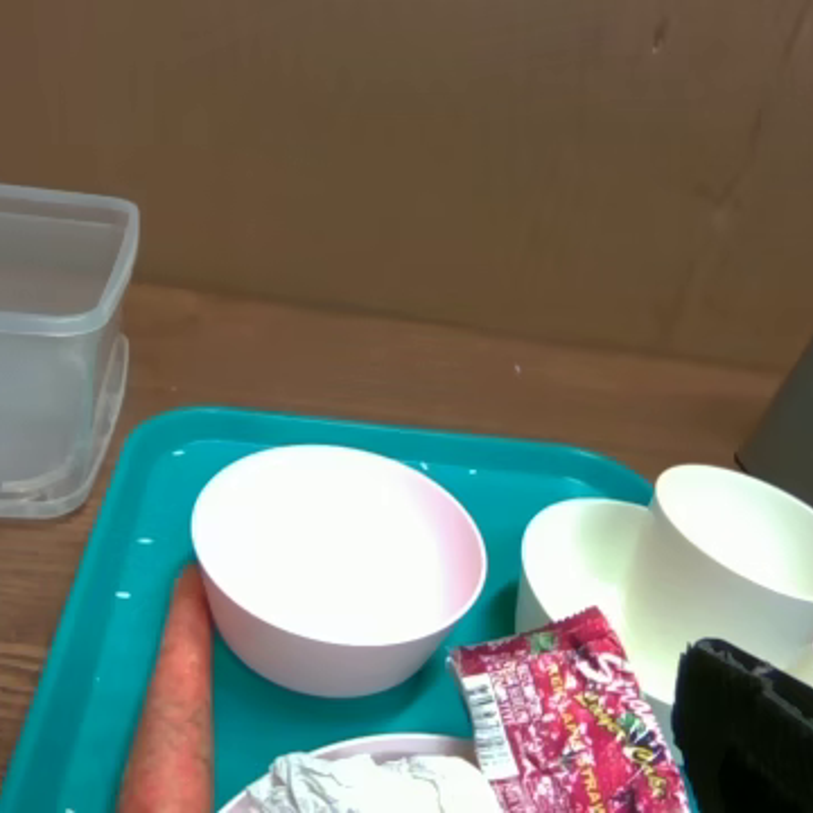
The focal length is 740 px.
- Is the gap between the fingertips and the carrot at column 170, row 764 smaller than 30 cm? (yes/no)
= Yes
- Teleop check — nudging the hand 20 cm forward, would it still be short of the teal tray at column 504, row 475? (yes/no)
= Yes
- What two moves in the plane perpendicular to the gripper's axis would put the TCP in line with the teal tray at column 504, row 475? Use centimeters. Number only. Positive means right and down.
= [+10.5, +15.7]
